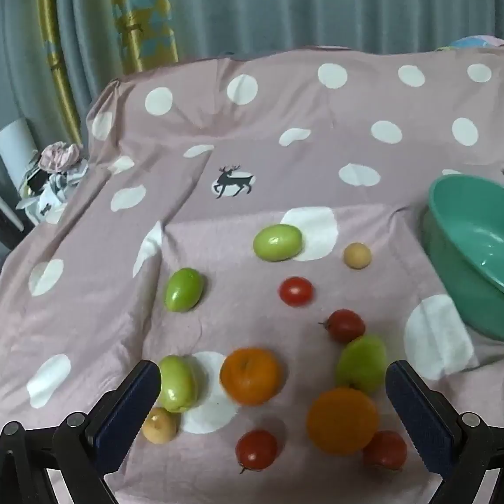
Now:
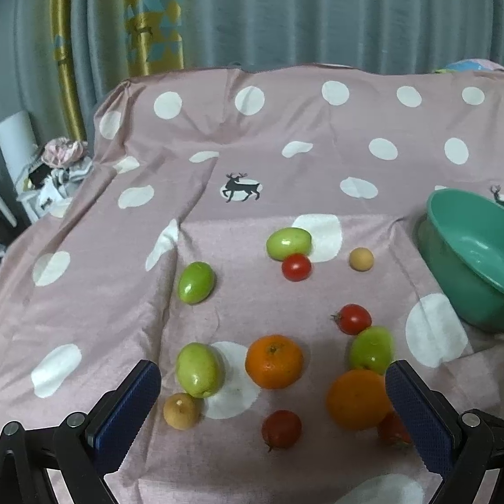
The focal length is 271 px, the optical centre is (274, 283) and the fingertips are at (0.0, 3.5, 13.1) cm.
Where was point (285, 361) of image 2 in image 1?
[259, 377]
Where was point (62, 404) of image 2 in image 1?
[52, 414]
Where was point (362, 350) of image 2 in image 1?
[350, 364]
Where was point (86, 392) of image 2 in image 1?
[72, 404]
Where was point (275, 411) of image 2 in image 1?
[250, 430]
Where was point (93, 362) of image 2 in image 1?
[77, 375]
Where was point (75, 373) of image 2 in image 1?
[63, 385]
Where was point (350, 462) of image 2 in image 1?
[329, 484]
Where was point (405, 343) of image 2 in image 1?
[403, 352]
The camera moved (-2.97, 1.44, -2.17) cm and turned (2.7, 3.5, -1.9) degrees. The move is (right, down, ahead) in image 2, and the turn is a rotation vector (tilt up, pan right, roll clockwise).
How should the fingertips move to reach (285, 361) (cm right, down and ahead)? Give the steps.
Same point in image 1: (259, 377)
Lens distortion: small
Without the rotation = (259, 377) rotated by (-2.7, -3.5, 1.9) degrees = (238, 391)
Parallax in x = 238 − 285 = -47 px
Pixels from centre = 238 − 274 = -36 px
Depth = (focal length × move right − pixels from centre × move ahead) / parallax = (271 × (-2.97) − (-36) × (-2.17)) / (-47) = (-804.87 − 78.12) / (-47) = -882.99 / (-47) = 18.8 cm
Right of the camera ≈ 0.8 cm
Down from the camera ≈ 5.6 cm
From the fingertips = (right, down, depth) − fingertips = (0.8, 5.6, 18.8) − (0.0, 3.5, 13.1) = (0.8, 2.1, 5.7) cm
Between the fingers? no
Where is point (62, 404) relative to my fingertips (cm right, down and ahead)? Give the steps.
Same point in image 1: (52, 414)
Lens distortion: too large to triangulate
Estimated depth ≈ 16.7 cm
Right of the camera ≈ -18.9 cm
Down from the camera ≈ 10.8 cm
From the fingertips = (right, down, depth) − fingertips = (-18.9, 10.8, 16.7) − (0.0, 3.5, 13.1) = (-18.9, 7.3, 3.6) cm
Between the fingers? no
